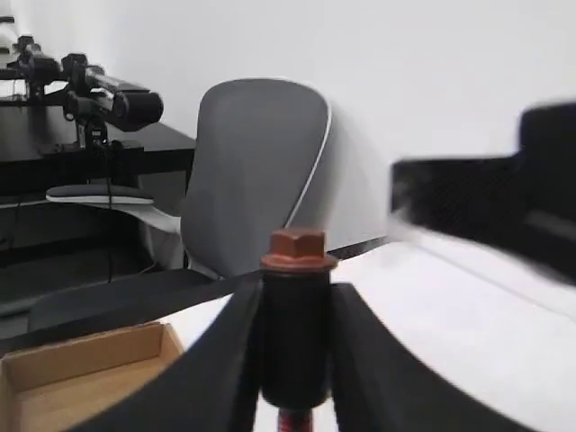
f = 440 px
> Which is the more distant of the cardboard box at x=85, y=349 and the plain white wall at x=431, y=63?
Looks like the plain white wall.
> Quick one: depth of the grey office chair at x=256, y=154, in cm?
Maybe 98.1 centimeters.
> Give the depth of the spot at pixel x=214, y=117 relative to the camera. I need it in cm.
The camera is 113.0 centimeters from the spot at pixel x=214, y=117.
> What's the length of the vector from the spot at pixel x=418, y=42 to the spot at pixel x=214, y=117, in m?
0.563 meters or so.
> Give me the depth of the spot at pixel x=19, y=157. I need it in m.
Roughly 1.130 meters from the viewpoint.
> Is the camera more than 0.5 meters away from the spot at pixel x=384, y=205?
Yes.
